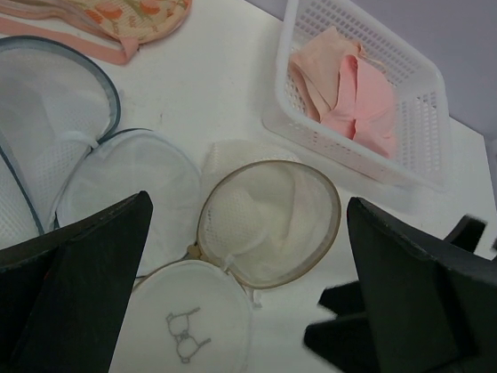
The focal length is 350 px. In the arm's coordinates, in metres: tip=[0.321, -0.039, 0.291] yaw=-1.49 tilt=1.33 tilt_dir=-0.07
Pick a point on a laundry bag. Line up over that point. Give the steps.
Laundry bag: pixel (214, 311)
Where the gripper would land: (120, 265)
Gap right in the picture ≈ 0.113 m
Gap up in the picture ≈ -0.042 m
Picture right, in the arm's axes = (cos(yaw), sin(yaw)) = (cos(-1.49), sin(-1.49)) = (0.081, -0.997)
Picture up, in the arm's axes = (-sin(yaw), cos(yaw)) = (0.997, 0.081)
Move = gap right × picture right + gap up × picture up = 0.113 × (0.081, -0.997) + (-0.042) × (0.997, 0.081) = (-0.033, -0.116) m
New position = tip + move = (0.321, -0.039) + (-0.033, -0.116) = (0.288, -0.155) m
Distance to move = √((-0.033)² + (-0.116)²) = 0.121 m
Lined up before moving (within 0.02 m)? 0.121 ≥ 0.02, so no
